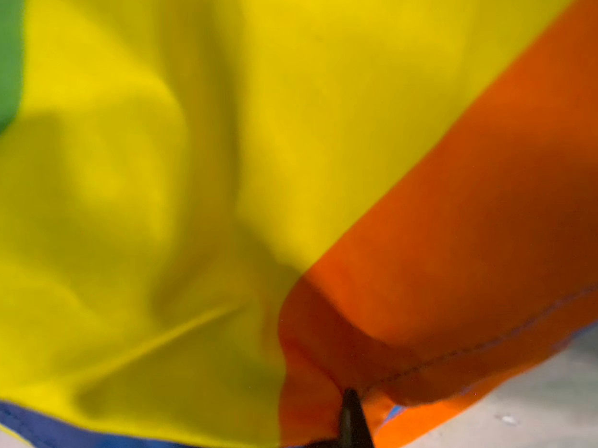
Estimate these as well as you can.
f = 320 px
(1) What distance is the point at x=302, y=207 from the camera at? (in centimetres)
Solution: 8.2 centimetres
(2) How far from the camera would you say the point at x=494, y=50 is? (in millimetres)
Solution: 57 millimetres
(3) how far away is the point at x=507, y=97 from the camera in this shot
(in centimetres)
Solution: 5.9 centimetres
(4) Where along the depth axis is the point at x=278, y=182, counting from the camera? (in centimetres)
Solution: 7.8 centimetres
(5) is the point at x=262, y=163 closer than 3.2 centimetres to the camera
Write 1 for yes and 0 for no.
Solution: 0
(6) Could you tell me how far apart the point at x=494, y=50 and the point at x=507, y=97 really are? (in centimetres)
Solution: 0.9 centimetres
